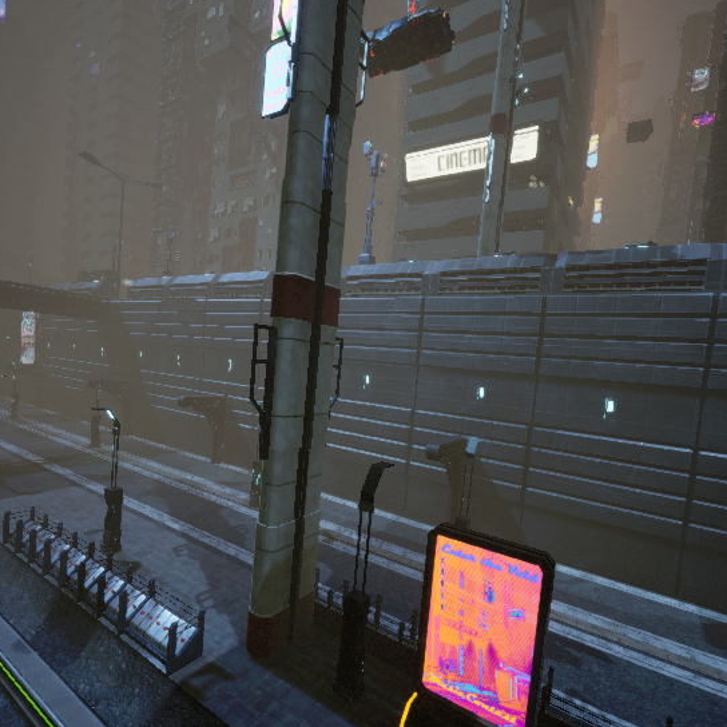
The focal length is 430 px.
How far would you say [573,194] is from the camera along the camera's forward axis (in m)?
40.3

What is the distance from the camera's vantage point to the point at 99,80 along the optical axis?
71376 mm

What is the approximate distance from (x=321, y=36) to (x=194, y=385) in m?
26.7

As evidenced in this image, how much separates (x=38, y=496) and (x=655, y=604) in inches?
1109

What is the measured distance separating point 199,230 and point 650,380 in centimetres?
5355

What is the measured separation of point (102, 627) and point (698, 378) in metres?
22.0

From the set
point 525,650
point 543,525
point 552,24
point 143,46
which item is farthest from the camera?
point 143,46

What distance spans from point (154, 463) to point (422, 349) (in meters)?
20.3

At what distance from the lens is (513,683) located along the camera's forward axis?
1100 cm

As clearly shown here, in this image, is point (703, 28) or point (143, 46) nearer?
point (703, 28)

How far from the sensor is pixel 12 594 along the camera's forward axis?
13879mm

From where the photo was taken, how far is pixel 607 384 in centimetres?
1837

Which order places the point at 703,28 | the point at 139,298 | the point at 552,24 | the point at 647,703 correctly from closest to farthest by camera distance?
the point at 647,703 → the point at 552,24 → the point at 139,298 → the point at 703,28

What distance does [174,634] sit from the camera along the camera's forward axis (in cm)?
1012

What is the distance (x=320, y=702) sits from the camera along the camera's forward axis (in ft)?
31.9

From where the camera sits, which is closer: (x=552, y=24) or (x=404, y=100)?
(x=552, y=24)

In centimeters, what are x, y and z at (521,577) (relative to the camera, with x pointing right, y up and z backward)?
(646, -880, -1712)

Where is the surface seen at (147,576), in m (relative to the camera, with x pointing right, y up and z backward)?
(-7.63, -7.55, -14.49)

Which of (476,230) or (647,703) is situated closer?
(647,703)

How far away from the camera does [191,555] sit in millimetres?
16362

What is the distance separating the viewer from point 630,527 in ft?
57.1

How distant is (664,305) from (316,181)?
47.9 feet

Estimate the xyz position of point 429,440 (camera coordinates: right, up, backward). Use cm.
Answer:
(345, -408, -2228)
